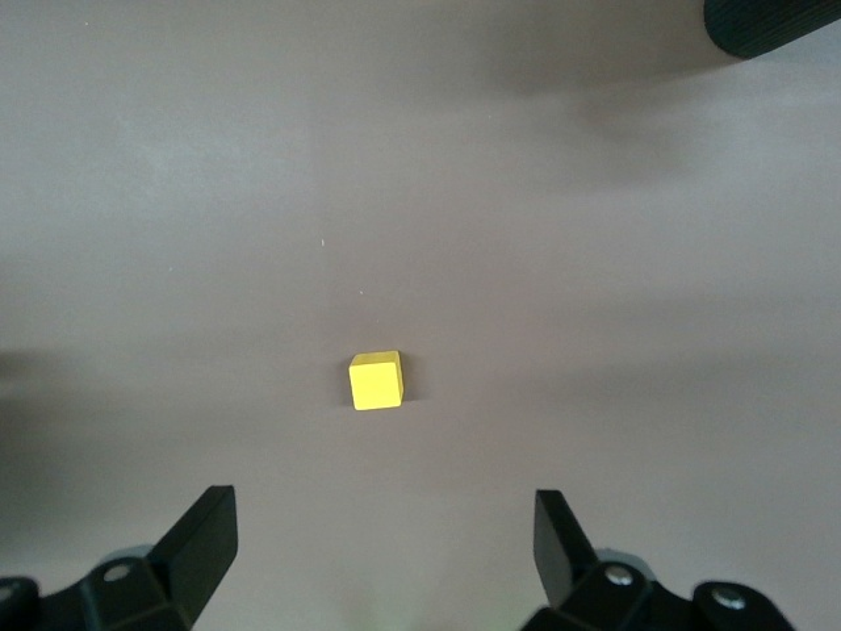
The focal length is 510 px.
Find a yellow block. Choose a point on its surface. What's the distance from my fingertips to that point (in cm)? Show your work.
Where the fingertips would meet: at (390, 502), depth: about 16.4 cm
Yellow block: at (375, 371), depth: about 52.7 cm
Ahead = object depth - fingertip depth = 52.7 - 16.4 = 36.3 cm
Right of the fingertips: about -4.0 cm
Down from the fingertips: about -0.4 cm
Distance = sqrt(ahead^2 + right^2 + down^2) = sqrt(36.3^2 + (-4.0)^2 + (-0.4)^2) = 36.5 cm
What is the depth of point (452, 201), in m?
0.541
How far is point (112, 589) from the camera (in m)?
0.101
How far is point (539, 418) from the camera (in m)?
0.589
